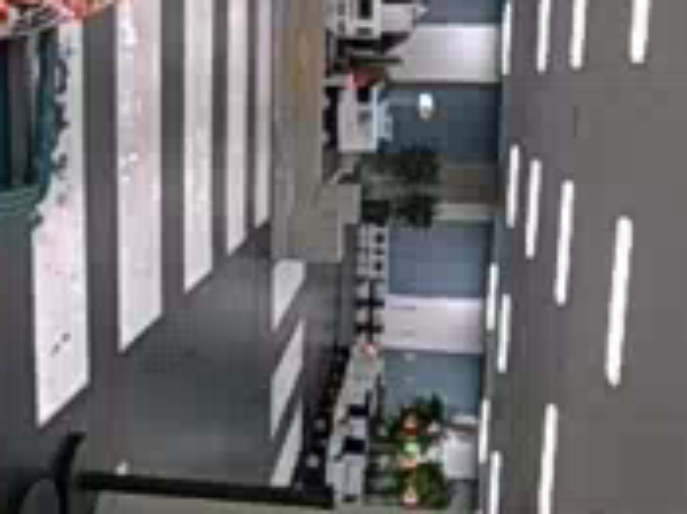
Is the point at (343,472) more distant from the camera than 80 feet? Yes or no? no
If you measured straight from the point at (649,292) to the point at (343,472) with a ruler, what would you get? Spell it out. sixteen feet
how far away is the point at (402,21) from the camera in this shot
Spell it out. thirty-two feet
